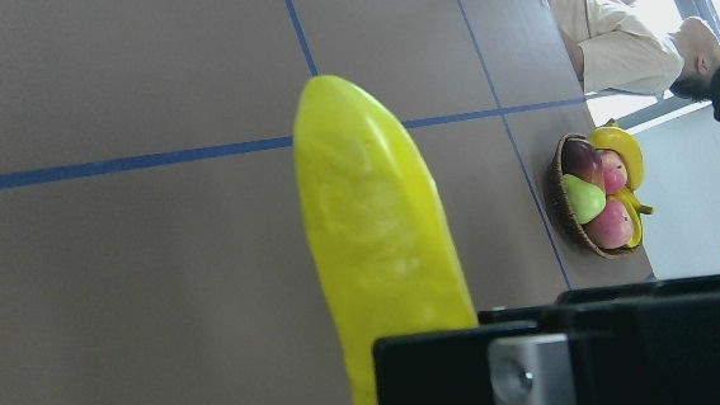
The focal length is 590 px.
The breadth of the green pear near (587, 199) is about 53 mm.
